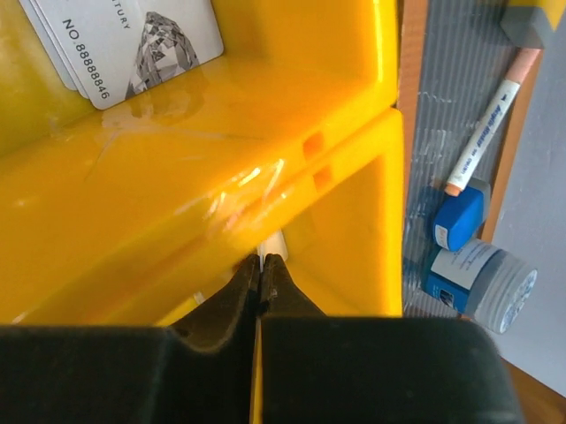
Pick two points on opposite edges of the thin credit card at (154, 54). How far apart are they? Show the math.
Physical size ~ 5.3 cm
Edge pixels: (64, 54), (219, 54)
Size in the image = 219 - 64 = 155 px
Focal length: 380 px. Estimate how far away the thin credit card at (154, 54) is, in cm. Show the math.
Depth = focal length * physical size / size in the image = 380 * 5.3 / 155 = 13.0 cm
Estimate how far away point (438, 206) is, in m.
0.312
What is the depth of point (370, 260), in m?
0.151
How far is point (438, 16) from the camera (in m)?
0.220
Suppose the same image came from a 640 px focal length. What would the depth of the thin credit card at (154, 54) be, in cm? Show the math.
Depth = focal length * physical size / size in the image = 640 * 5.3 / 155 = 21.9 cm
